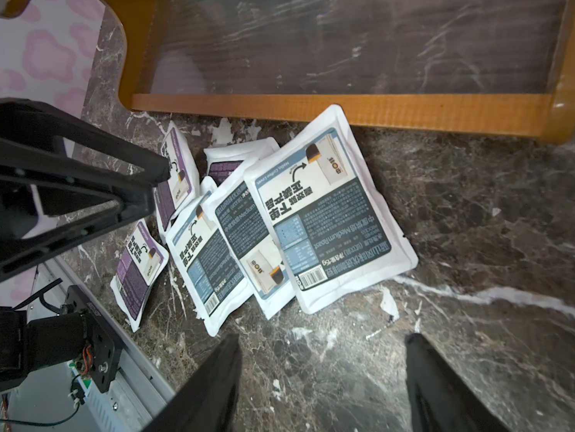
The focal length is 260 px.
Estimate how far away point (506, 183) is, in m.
0.157
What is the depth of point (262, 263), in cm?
22.5
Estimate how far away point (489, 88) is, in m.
0.166
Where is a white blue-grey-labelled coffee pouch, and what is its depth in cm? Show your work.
Position in the image: (335, 231)
Opposite edges: (288, 143), (362, 288)
Size in pixels = sqrt((362 - 288)**2 + (288 - 143)**2) = 163 px
Real size ~ 11.9 cm
Distance = focal length * real size / size in pixels = 260 * 11.9 / 163 = 19.0 cm
